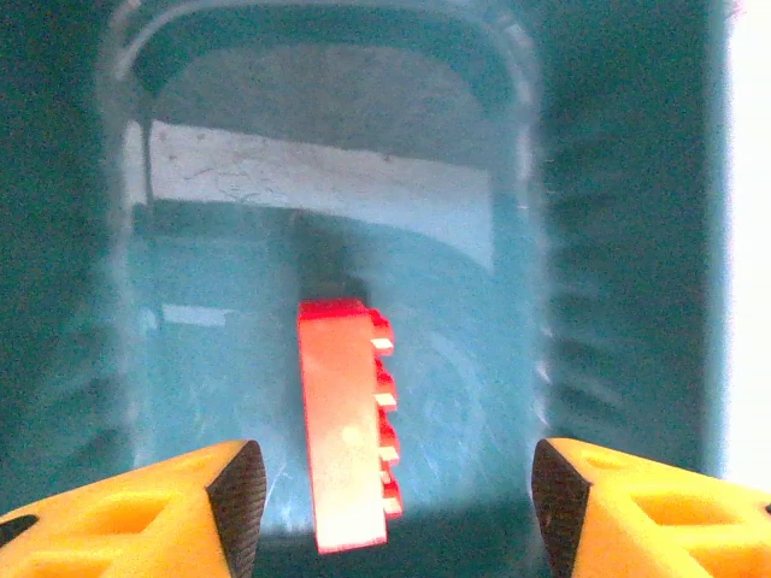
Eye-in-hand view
Input: Poking the dark teal plastic tub at (602,301) so it moves toward the image's vertical centre line: left or right side?
Output: right
Input: To lose sight of the dark teal plastic tub at (602,301) as quickly as possible by panning, which way should the camera go, right or left?
Output: left
